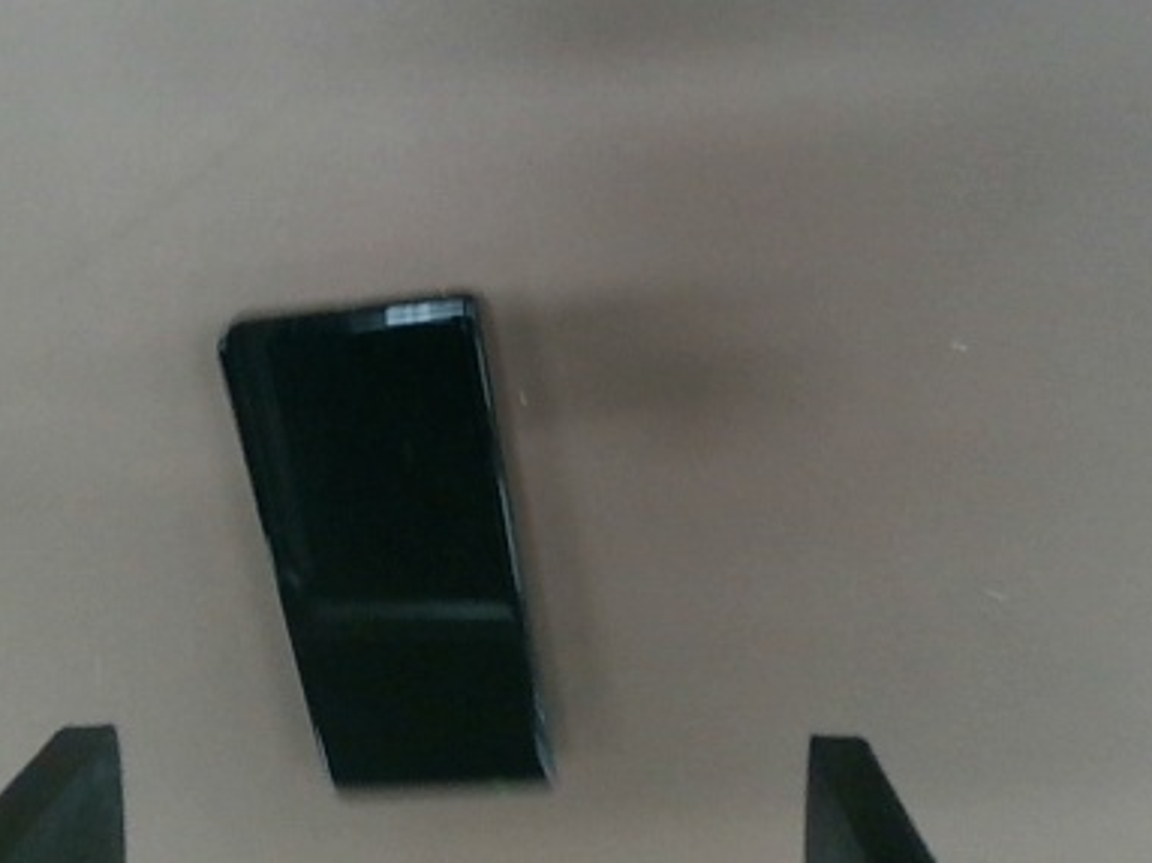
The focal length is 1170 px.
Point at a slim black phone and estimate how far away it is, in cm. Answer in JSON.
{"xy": [368, 410], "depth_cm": 31.9}
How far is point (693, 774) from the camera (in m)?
0.369
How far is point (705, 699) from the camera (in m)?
0.358
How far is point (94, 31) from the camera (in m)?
0.292
